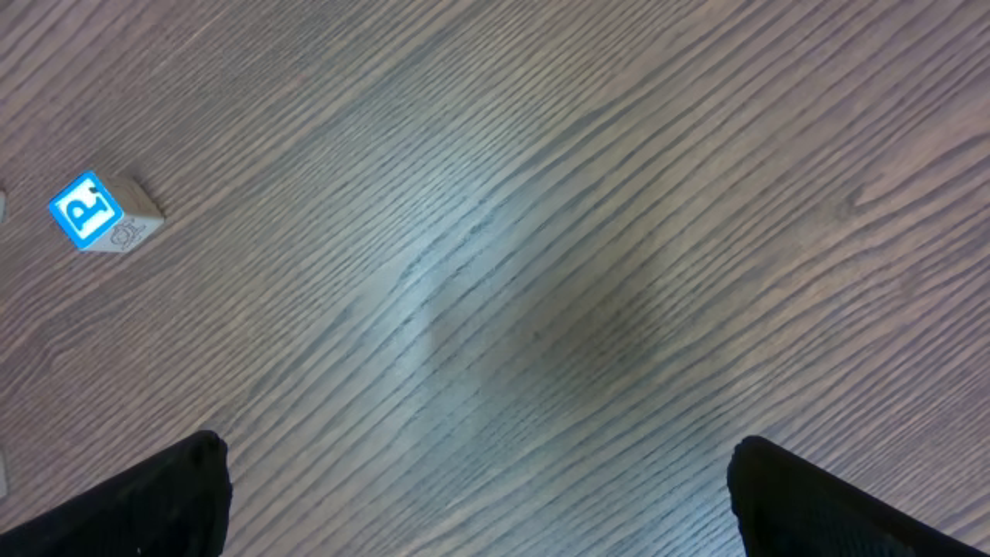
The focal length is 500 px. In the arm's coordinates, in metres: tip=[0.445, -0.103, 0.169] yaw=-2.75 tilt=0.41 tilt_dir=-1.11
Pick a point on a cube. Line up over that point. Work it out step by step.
Cube: pixel (104, 211)
Where the gripper would land: (501, 335)
Gap right in the image ≈ -0.199 m
Gap up in the image ≈ 0.064 m
Image right, in the arm's axes = (cos(yaw), sin(yaw)) = (cos(-2.75), sin(-2.75)) = (-0.924, -0.382)
Image up, in the arm's axes = (-sin(yaw), cos(yaw)) = (0.382, -0.924)
Move = gap right · image right + gap up · image up = -0.199 · (-0.924, -0.382) + 0.064 · (0.382, -0.924) = (0.208, 0.017) m
Target = tip + move = (0.445, -0.103) + (0.208, 0.017) = (0.653, -0.086) m
Length of the move = √(0.208² + 0.017²) = 0.209 m
Lined up to begin with (within 0.02 m)? 0.209 ≥ 0.02, so no
